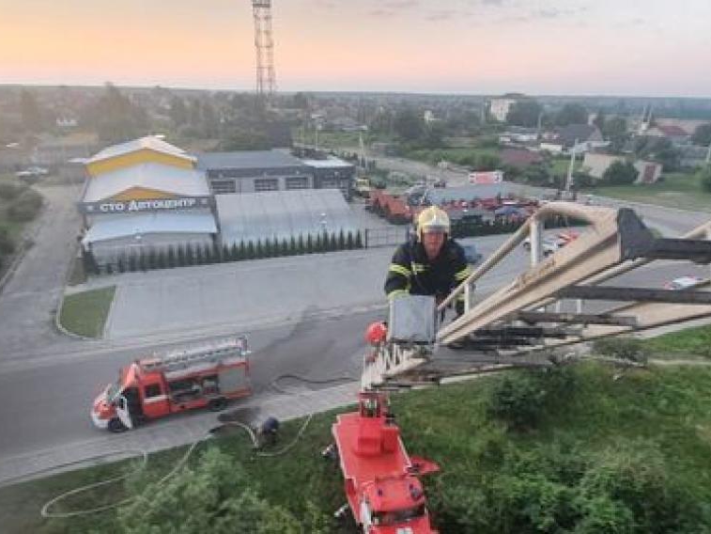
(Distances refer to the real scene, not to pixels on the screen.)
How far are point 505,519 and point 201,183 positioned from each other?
3599 cm

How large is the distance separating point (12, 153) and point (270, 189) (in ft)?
139

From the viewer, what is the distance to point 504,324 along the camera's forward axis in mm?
6672

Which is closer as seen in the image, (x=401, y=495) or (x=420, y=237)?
(x=420, y=237)

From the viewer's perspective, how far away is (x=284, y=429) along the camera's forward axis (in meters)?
16.2

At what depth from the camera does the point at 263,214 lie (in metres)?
35.2

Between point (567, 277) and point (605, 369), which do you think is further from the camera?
point (605, 369)

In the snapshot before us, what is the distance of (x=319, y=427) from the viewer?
16144mm

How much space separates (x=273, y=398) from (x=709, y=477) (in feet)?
44.7

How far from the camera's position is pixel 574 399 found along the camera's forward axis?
16.7m

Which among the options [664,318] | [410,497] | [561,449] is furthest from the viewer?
[561,449]

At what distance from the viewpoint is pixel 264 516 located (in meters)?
9.72

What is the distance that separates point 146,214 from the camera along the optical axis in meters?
34.5

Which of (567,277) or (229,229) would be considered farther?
(229,229)

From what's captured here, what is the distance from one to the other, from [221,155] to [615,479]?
5115cm

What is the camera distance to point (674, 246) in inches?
140

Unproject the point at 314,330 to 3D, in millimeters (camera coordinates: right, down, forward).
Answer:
(-1912, 2981, 23331)

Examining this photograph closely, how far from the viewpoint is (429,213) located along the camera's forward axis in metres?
8.39

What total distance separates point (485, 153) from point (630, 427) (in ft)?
206

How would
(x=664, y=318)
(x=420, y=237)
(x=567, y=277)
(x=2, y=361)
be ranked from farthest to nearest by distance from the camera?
(x=2, y=361), (x=420, y=237), (x=664, y=318), (x=567, y=277)

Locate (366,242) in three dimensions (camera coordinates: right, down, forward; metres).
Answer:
(0.85, -1.78, 35.24)

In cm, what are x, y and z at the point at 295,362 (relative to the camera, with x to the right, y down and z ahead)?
(-245, 393, 2049)

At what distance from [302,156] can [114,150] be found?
2759 cm
